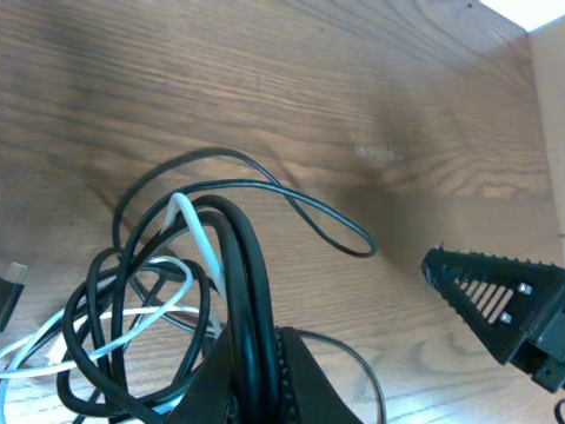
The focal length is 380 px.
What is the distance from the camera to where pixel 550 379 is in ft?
0.760

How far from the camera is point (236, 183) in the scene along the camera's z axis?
0.335 metres

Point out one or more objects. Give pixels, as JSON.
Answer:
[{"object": "white cable", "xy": [147, 322]}]

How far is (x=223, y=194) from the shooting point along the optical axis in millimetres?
327

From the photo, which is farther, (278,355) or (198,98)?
(198,98)

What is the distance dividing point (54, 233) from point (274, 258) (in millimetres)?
182

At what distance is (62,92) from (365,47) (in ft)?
1.163

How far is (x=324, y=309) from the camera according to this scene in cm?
38.1

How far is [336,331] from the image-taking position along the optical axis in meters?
0.386

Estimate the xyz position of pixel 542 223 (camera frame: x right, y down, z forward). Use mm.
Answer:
(465, 20, 713)

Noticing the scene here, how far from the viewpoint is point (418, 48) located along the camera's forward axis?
1.794 feet

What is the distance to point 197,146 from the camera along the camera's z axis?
1.049ft

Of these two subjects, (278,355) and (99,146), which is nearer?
(278,355)

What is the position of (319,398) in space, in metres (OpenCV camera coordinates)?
(0.006, 0.030, 0.063)

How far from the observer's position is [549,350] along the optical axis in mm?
230

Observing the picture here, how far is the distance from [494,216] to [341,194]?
332 mm

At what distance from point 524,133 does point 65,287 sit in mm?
779

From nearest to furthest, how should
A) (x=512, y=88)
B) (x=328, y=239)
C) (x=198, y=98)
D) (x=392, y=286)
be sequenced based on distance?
1. (x=198, y=98)
2. (x=328, y=239)
3. (x=392, y=286)
4. (x=512, y=88)
